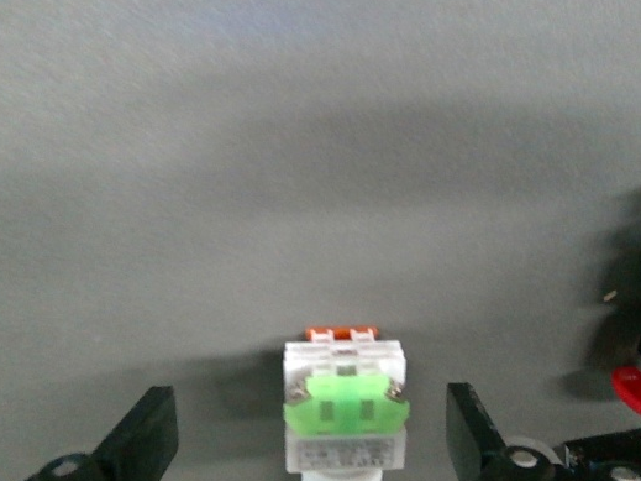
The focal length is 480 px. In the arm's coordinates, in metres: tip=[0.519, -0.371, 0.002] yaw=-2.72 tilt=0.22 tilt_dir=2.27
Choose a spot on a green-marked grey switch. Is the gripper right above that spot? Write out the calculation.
Green-marked grey switch: pixel (342, 409)
Going straight down, the gripper lands at: (313, 417)
Gap right in the picture ≈ 0.009 m
Gap up in the picture ≈ 0.016 m
Picture right, in the arm's axes = (cos(yaw), sin(yaw)) = (cos(-2.72), sin(-2.72)) = (-0.912, -0.409)
Picture up, in the arm's axes = (-sin(yaw), cos(yaw)) = (0.409, -0.912)
Move = gap right · picture right + gap up · picture up = 0.009 · (-0.912, -0.409) + 0.016 · (0.409, -0.912) = (-0.002, -0.018) m
New position = tip + move = (0.519, -0.371) + (-0.002, -0.018) = (0.517, -0.389) m
Length of the move = √((-0.002)² + (-0.018)²) = 0.018 m
Lined up (within 0.02 m)? 0.018 < 0.02, so yes
